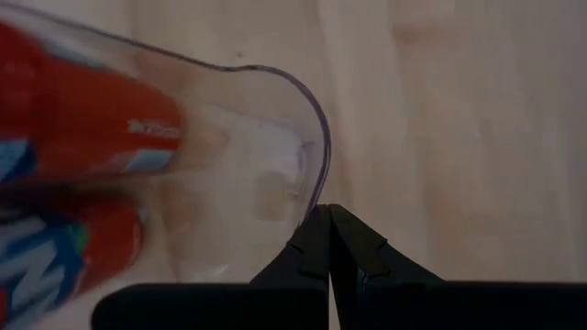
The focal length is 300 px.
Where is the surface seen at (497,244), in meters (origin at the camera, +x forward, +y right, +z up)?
(0.203, 0.139, -0.053)

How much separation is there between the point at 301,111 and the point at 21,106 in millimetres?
148

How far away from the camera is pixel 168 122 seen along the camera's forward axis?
19.2 centimetres

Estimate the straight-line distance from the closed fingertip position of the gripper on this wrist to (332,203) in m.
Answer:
0.10

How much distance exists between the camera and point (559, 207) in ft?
0.65

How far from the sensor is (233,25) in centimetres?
21.4

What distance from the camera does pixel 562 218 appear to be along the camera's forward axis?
19.9 cm

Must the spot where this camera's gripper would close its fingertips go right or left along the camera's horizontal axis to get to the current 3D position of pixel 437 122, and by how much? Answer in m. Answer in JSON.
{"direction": "right", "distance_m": 0.088}

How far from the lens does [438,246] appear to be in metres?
0.21

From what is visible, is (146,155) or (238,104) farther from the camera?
(238,104)

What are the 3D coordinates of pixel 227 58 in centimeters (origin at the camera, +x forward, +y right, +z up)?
(21.5, -4.9, 8.0)

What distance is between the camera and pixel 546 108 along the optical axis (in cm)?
19.8

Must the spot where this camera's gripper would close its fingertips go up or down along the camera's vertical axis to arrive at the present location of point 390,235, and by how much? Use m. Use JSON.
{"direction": "down", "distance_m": 0.028}

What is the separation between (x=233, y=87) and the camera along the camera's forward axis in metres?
0.21

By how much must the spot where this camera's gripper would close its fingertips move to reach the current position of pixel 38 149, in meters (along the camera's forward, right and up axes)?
(0.004, -0.109, 0.026)

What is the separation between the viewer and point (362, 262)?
0.07 metres

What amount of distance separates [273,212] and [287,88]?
0.09m

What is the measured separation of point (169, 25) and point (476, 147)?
0.24 metres

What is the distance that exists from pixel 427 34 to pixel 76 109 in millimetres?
211

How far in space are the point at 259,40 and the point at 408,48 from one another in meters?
0.10

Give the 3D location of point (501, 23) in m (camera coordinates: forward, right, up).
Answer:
(0.199, 0.139, 0.098)

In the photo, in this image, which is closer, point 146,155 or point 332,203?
point 146,155

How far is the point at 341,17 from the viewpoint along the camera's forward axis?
20.8 centimetres

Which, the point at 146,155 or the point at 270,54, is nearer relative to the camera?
the point at 146,155

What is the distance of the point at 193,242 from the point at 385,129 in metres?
0.16
